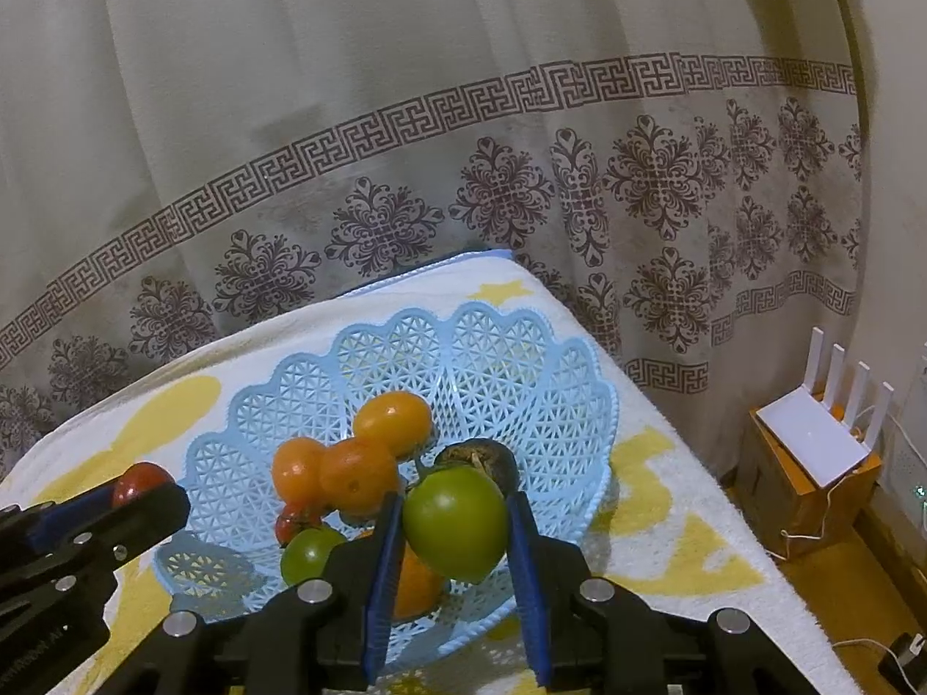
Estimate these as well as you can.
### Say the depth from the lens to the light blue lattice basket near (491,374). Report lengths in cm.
25 centimeters

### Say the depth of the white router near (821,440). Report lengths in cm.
63 centimeters

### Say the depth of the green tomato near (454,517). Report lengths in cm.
11 centimeters

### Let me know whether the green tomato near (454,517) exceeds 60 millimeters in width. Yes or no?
no

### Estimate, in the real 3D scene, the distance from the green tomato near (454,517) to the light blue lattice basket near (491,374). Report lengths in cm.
15 centimeters

